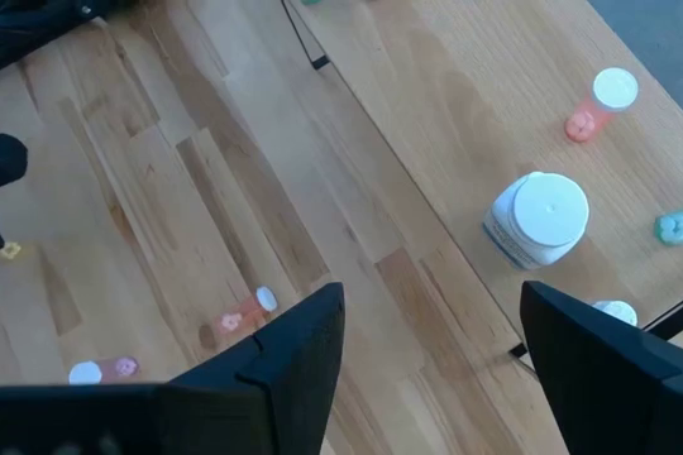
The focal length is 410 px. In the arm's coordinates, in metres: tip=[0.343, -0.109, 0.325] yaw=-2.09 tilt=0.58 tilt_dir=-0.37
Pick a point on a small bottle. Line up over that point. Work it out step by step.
Small bottle: at (615, 87)
Going straight down, the gripper lands at: (441, 314)
Error right in the picture: about 0.107 m
Error up in the picture: about 0.131 m
Picture right, in the arm's axes = (cos(yaw), sin(yaw)) = (cos(-2.09), sin(-2.09)) = (-0.496, -0.868)
Picture up, in the arm's axes = (-sin(yaw), cos(yaw)) = (0.868, -0.496)
Move = error right * picture right + error up * picture up = 0.107 * (-0.496, -0.868) + 0.131 * (0.868, -0.496) = (0.061, -0.158) m
Goal = tip + move = (0.343, -0.109) + (0.061, -0.158) = (0.404, -0.267) m
Length of the move = sqrt(0.061^2 + (-0.158)^2) = 0.169 m
Lined up before moving (within 0.02 m)? 0.169 >= 0.02, so no
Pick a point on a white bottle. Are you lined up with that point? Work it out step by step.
White bottle: at (536, 219)
Going straight down, the gripper lands at: (441, 314)
Error right in the picture: about 0.049 m
Error up in the picture: about 0.044 m
Picture right, in the arm's axes = (cos(yaw), sin(yaw)) = (cos(-2.09), sin(-2.09)) = (-0.496, -0.868)
Picture up, in the arm's axes = (-sin(yaw), cos(yaw)) = (0.868, -0.496)
Move = error right * picture right + error up * picture up = 0.049 * (-0.496, -0.868) + 0.044 * (0.868, -0.496) = (0.014, -0.064) m
Goal = tip + move = (0.343, -0.109) + (0.014, -0.064) = (0.357, -0.173) m
Length of the move = sqrt(0.014^2 + (-0.064)^2) = 0.066 m
Lined up (within 0.02 m)? 0.066 >= 0.02, so no
